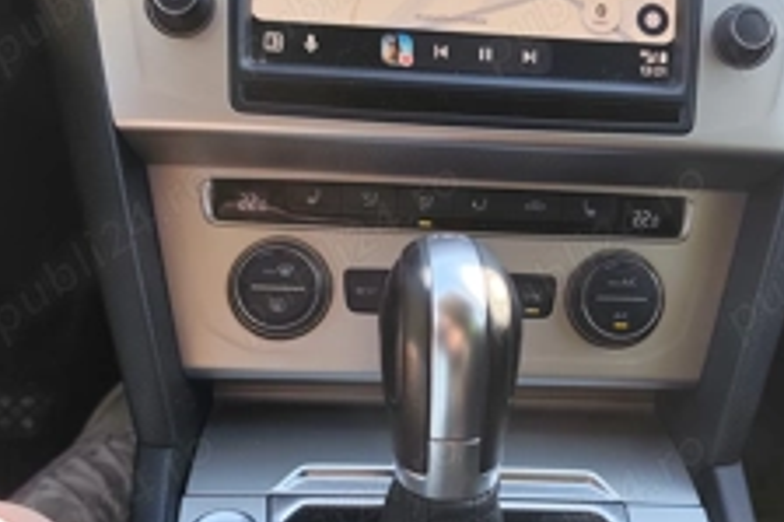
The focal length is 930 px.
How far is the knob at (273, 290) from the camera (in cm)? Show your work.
Endpoints: (227, 289), (332, 289)
Actual span ≈ 4.4 cm
Apparent span = 332 - 227 = 105 px
Distance from the camera = focal length · actual span / apparent span = 930 · 4.4 / 105 = 39.0 cm
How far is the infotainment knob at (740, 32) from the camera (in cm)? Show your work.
Endpoints: (744, 4), (744, 69)
Actual span ≈ 2.7 cm
Apparent span = 69 - 4 = 65 px
Distance from the camera = focal length · actual span / apparent span = 930 · 2.7 / 65 = 38.6 cm
